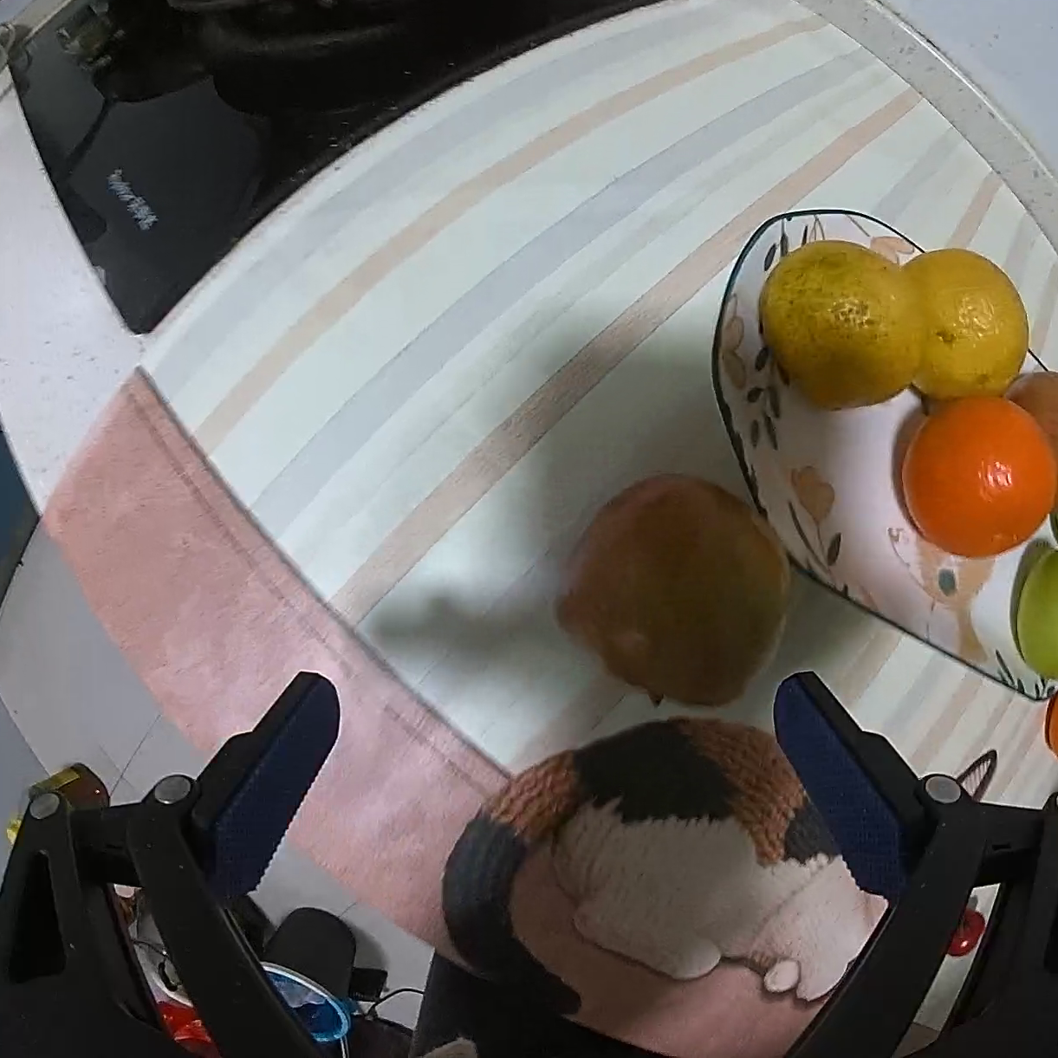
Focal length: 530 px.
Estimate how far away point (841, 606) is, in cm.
18.5
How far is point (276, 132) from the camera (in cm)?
17.3
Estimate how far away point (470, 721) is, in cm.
17.0
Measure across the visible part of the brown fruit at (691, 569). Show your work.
Physical size ≈ 5.4 cm
Edge pixels: (624, 681), (736, 496)
Size in the image = √((736 - 624)² + (681 - 496)²) = 216 px
